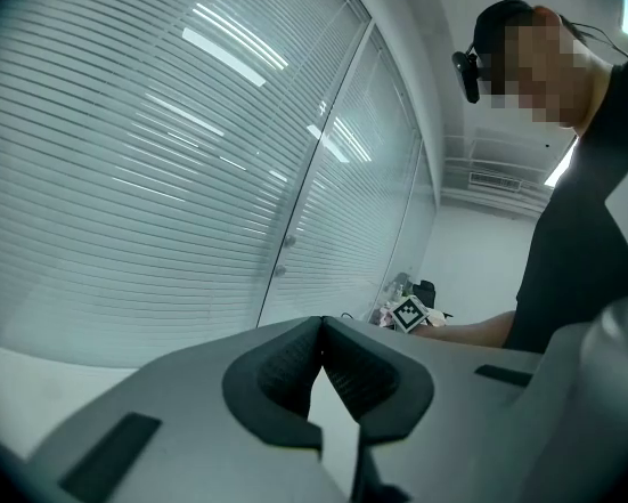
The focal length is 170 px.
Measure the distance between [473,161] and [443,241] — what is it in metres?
1.970

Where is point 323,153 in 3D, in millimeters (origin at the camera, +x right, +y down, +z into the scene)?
(31, -361, 572)

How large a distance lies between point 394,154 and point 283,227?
3.503 ft

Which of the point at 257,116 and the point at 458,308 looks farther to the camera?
the point at 458,308

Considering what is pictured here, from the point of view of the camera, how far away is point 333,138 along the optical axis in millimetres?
598

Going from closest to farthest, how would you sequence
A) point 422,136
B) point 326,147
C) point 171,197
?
point 171,197
point 326,147
point 422,136

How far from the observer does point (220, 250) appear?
0.437 meters

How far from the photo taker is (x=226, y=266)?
0.463m

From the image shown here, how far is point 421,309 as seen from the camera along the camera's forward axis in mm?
347

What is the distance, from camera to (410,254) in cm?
232.4

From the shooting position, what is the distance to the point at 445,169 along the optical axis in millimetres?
3190

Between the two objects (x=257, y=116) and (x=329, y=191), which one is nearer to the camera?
(x=257, y=116)

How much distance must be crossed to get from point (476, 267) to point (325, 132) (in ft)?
15.116

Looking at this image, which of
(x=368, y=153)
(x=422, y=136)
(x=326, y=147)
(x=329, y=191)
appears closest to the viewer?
(x=326, y=147)

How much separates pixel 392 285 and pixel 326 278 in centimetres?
147.3

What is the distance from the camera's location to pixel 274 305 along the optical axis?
0.646 metres

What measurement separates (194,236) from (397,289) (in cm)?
241.7

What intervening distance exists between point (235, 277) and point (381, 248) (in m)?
1.142

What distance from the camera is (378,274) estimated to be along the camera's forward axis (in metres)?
1.468

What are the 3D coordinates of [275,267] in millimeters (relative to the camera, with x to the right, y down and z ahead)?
(-131, 55, 577)

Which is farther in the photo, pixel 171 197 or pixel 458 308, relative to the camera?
pixel 458 308

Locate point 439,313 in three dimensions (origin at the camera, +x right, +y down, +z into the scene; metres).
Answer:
(1.620, 0.840, 1.891)

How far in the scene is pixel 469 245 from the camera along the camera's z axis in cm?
321.8
